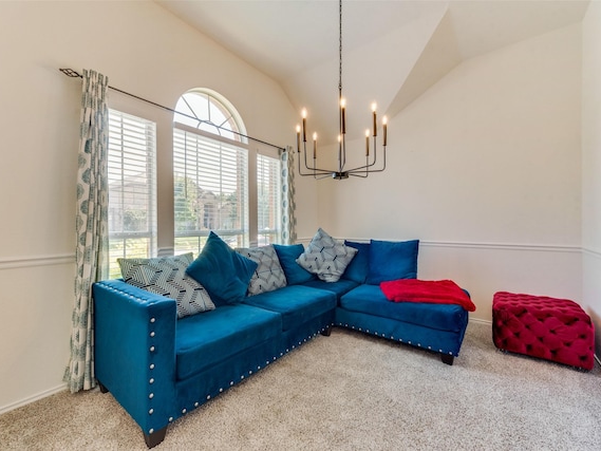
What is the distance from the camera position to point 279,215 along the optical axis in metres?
3.92

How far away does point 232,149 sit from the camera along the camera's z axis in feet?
10.8

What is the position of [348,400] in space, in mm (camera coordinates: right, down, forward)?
(314, 1151, 1753)

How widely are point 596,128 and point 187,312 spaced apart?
3.75m

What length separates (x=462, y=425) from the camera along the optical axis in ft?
5.00

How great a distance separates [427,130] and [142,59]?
319cm

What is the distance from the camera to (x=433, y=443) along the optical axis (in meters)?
1.41

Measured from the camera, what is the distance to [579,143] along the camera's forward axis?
2.59 meters

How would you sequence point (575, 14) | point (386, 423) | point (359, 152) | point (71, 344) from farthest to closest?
point (359, 152) → point (575, 14) → point (71, 344) → point (386, 423)

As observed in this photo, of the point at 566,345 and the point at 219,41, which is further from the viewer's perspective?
the point at 219,41

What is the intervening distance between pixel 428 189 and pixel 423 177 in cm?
17

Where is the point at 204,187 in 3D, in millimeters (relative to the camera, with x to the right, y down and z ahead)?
(-1049, -419, 2952)

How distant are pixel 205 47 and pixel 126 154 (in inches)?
60.2

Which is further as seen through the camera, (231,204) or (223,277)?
(231,204)

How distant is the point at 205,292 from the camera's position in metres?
2.22

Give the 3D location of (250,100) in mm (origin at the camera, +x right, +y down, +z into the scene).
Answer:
(-639, -1614, 3473)

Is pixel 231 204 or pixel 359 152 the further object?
pixel 359 152

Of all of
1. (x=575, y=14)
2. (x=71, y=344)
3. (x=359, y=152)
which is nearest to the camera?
(x=71, y=344)

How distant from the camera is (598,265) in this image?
221cm

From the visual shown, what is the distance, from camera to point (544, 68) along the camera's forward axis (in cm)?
271

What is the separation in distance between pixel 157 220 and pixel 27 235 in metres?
0.86

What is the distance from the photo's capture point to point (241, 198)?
340 cm

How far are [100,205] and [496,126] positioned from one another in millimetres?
3917
